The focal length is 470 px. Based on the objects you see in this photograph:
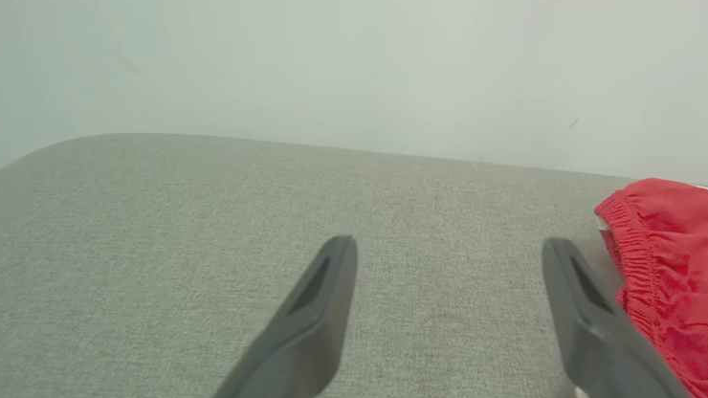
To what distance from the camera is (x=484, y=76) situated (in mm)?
583

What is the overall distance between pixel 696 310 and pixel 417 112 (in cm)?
44.6

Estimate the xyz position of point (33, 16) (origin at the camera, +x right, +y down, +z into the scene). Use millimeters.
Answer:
(-377, -216, 602)

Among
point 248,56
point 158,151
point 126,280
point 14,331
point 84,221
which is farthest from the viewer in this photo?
point 248,56

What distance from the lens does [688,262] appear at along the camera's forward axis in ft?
0.811

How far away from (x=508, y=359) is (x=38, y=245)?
0.287 metres

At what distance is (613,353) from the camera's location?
0.068m

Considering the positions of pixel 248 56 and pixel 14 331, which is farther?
pixel 248 56

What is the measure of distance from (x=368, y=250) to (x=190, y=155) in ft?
0.680

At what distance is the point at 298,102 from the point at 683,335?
514 millimetres

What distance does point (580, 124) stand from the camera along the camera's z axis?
0.602m

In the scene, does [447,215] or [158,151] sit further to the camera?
[158,151]

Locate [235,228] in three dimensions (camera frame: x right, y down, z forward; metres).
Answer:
(-0.076, 0.019, 0.322)

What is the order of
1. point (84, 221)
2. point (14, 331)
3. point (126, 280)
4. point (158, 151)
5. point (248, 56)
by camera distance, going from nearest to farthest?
point (14, 331) < point (126, 280) < point (84, 221) < point (158, 151) < point (248, 56)

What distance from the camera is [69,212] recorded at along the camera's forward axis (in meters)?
0.345

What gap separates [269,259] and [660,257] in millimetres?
228

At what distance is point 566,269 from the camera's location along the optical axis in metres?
0.087

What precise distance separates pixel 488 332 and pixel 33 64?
0.652m

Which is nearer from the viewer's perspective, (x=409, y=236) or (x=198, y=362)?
(x=198, y=362)

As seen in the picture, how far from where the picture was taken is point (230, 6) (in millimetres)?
574

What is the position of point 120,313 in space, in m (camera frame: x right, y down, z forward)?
(-0.118, 0.059, 0.257)

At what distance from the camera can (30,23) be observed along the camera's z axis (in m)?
0.607

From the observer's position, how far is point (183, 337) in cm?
24.2
